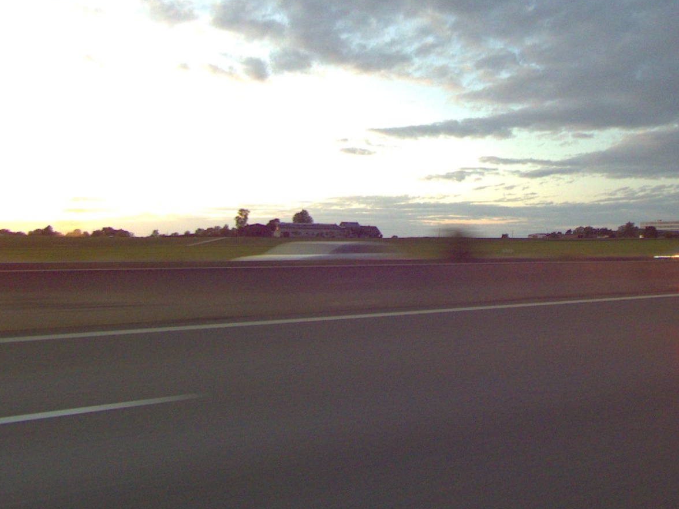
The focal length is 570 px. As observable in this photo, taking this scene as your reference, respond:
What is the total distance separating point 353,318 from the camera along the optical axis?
32.0ft

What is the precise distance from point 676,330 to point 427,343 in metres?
4.18

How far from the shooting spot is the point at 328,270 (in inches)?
423

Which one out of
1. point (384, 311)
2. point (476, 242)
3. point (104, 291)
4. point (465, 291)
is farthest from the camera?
point (476, 242)

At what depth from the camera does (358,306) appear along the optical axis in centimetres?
1087

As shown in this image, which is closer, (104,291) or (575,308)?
(104,291)

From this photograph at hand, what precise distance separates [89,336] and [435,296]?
658 centimetres

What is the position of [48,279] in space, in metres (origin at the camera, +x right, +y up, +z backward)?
(-4.27, -0.34, -8.63)

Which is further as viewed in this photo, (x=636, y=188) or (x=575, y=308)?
(x=575, y=308)

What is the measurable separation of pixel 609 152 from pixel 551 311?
3.33m

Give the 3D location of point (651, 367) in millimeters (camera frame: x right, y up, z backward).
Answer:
(3594, -1245, -6406)

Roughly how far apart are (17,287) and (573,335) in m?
8.10

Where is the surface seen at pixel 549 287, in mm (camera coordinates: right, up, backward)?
(5040, -748, -13400)

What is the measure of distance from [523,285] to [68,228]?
75.0ft

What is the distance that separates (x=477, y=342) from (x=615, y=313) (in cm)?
456

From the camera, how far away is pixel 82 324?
8659mm

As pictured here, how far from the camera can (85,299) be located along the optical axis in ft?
29.0

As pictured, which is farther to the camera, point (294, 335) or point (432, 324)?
point (432, 324)

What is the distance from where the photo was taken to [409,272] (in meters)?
11.6

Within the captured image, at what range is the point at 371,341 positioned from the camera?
7769 millimetres

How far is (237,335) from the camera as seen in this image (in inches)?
317

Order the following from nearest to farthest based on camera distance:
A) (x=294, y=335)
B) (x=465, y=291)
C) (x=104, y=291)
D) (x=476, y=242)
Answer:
(x=294, y=335), (x=104, y=291), (x=465, y=291), (x=476, y=242)

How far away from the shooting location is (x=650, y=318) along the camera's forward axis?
33.5 ft
